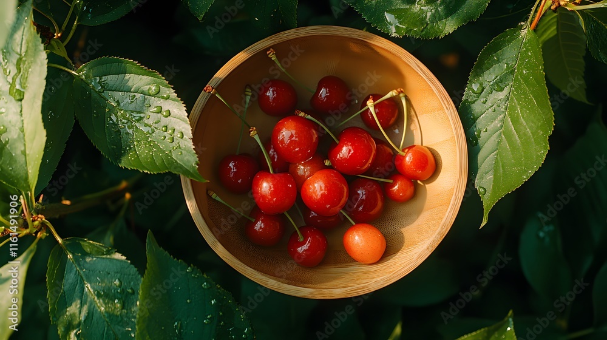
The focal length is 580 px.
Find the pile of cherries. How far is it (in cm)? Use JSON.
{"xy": [323, 171], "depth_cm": 30.3}
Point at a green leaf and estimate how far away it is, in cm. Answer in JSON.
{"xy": [507, 116], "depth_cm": 28.1}
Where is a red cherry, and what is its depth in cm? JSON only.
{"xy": [325, 192], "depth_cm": 29.6}
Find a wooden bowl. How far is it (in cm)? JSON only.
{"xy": [366, 79], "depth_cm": 32.2}
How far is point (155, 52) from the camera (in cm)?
34.7
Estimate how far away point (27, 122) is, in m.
0.231
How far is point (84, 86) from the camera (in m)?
0.270
